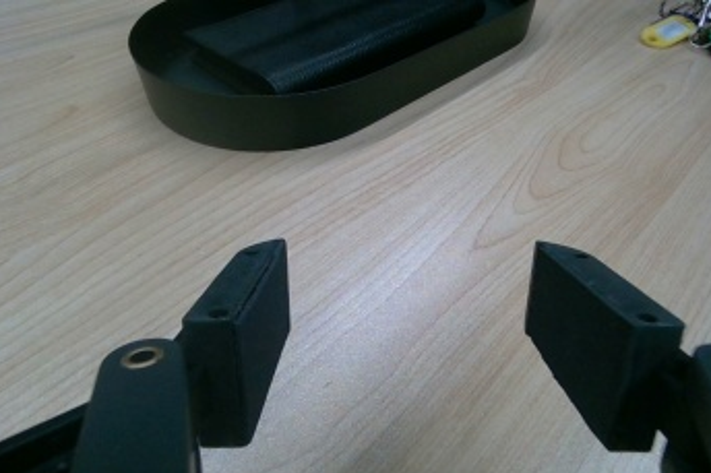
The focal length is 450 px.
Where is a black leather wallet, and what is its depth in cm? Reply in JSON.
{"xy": [296, 46], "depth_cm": 25.6}
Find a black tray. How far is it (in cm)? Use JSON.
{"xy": [236, 120], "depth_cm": 21.4}
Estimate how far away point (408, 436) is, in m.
0.136
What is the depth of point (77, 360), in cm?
14.9
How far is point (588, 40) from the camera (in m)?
0.326
